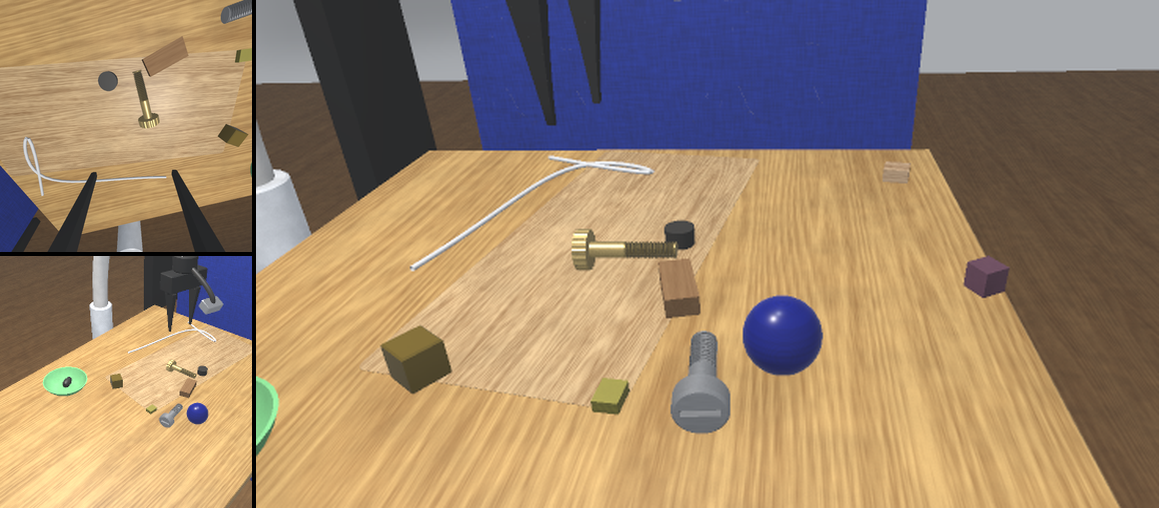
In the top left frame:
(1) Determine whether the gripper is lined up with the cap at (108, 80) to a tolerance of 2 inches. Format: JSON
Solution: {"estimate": false}
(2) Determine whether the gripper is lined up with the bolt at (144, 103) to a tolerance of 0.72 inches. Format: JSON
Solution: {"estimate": false}
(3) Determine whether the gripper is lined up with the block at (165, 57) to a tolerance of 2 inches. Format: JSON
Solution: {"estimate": false}
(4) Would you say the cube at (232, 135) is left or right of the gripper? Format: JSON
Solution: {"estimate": "right"}
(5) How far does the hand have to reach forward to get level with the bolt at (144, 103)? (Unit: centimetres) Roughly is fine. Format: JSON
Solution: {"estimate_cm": 12}
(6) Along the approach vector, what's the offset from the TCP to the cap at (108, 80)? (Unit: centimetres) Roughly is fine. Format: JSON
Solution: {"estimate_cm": 12}
